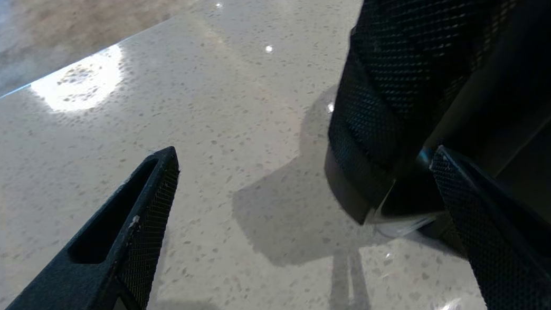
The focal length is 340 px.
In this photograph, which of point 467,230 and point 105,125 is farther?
point 105,125

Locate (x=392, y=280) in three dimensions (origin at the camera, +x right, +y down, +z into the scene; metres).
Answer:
(0.061, 0.066, 0.173)

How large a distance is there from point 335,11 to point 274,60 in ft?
0.249

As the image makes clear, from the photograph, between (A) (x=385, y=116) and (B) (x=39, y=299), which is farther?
(A) (x=385, y=116)

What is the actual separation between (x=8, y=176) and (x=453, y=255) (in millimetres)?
277

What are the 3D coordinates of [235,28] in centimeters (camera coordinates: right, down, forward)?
(-3.5, -10.8, 29.8)

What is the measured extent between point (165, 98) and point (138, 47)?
72 mm

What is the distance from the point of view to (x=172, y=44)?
29.5 centimetres

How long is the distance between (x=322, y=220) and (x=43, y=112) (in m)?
0.224

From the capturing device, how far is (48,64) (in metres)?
1.564

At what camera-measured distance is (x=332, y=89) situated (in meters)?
0.250

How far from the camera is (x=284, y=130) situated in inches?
9.14

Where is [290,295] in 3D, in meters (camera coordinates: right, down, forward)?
(0.008, 0.073, 0.171)

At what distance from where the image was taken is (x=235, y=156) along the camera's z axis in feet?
0.728

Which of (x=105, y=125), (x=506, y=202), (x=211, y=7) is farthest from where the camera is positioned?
(x=211, y=7)

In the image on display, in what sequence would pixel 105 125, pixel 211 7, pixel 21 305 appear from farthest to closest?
pixel 211 7, pixel 105 125, pixel 21 305

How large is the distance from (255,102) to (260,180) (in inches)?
2.59

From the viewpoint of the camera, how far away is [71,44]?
1637 mm

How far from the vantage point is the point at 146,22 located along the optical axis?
5.501ft

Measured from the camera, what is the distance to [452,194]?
4.19 inches

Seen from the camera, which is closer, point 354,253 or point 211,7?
point 354,253

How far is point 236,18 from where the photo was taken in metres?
0.306

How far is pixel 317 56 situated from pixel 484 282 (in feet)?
0.699
